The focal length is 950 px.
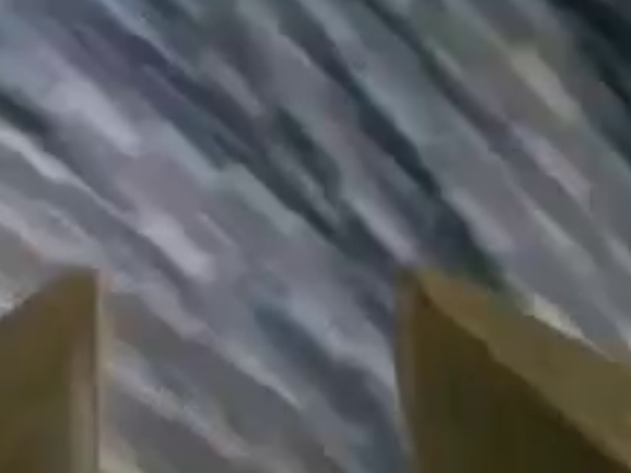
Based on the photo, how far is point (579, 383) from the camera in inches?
3.15

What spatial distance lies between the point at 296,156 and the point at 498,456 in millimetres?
112

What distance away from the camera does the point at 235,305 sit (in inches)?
7.39

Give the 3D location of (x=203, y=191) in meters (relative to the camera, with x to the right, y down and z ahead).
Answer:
(-0.023, -0.009, 0.190)

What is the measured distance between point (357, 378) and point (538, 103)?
66mm

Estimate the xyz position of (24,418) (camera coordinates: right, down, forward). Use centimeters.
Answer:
(-2.1, 1.3, 6.8)

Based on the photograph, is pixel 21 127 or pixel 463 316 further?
pixel 21 127

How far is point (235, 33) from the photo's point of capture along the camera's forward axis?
0.639 feet

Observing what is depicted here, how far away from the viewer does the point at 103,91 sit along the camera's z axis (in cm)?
19.1

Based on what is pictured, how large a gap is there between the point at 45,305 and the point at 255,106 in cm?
10.9

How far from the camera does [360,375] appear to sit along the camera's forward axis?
7.37 inches

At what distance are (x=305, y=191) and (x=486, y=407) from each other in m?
0.106

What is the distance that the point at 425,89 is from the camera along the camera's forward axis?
7.71 inches

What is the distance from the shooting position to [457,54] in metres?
0.197

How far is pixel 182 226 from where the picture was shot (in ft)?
0.620

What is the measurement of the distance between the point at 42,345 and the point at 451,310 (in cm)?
4.0

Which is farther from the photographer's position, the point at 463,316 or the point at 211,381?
the point at 211,381

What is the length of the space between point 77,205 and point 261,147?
0.128 feet

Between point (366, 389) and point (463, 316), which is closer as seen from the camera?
point (463, 316)

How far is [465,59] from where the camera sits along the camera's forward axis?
197 mm

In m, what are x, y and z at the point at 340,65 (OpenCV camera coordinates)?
(0.004, -0.035, 0.195)
